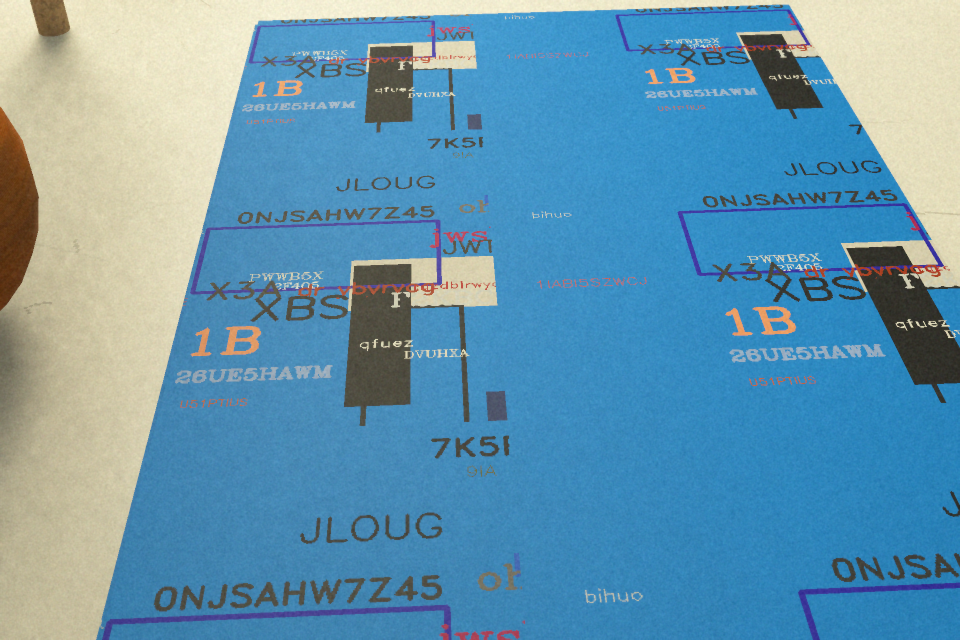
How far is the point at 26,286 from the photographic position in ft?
0.77

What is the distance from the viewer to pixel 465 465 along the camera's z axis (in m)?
0.17

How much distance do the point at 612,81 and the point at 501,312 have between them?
0.296 feet

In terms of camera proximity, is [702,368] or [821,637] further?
[702,368]

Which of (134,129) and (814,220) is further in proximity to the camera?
(134,129)

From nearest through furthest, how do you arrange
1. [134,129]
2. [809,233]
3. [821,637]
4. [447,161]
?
[821,637], [809,233], [447,161], [134,129]

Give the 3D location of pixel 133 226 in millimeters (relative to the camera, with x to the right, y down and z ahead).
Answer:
(-76, -20, 251)

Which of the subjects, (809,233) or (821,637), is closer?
(821,637)

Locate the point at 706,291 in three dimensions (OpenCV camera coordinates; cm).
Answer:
(4.0, -0.5, 20.6)

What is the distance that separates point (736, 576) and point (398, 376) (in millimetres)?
64

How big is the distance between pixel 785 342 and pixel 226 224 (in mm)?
108

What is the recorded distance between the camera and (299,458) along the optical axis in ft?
0.57

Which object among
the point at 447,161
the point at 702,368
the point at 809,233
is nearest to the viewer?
the point at 702,368

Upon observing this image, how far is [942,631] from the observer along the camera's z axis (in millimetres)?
149

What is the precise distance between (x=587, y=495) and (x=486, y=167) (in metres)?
0.09

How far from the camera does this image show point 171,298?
0.23 m

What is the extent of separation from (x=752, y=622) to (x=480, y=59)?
168 millimetres

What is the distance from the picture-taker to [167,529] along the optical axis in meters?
0.16

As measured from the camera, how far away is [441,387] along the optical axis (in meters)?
0.19

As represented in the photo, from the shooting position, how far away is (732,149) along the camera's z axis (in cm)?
24.4

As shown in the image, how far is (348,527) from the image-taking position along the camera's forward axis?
16.4cm

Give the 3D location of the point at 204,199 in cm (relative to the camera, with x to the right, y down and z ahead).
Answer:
(-6.2, -2.7, 25.9)

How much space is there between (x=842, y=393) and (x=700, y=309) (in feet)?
0.10
